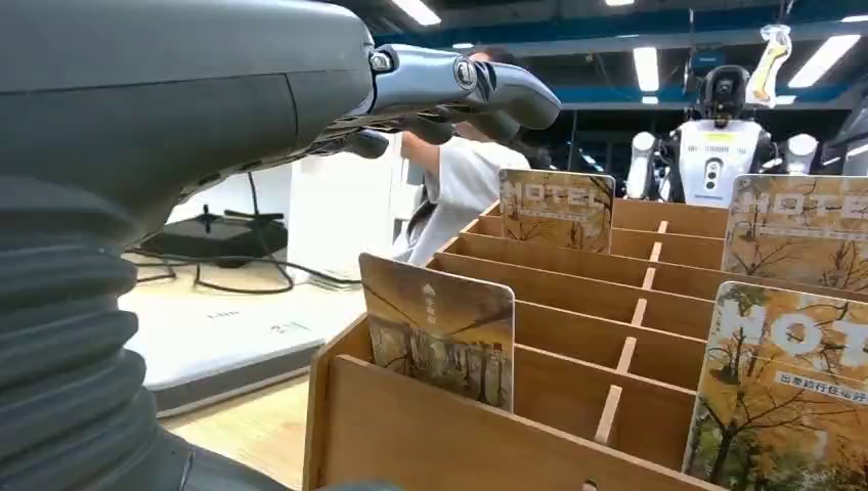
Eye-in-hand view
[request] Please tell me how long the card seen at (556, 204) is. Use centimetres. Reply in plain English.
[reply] Roughly 4.5 cm.
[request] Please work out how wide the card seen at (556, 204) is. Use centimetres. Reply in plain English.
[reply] It measures about 3.1 cm.
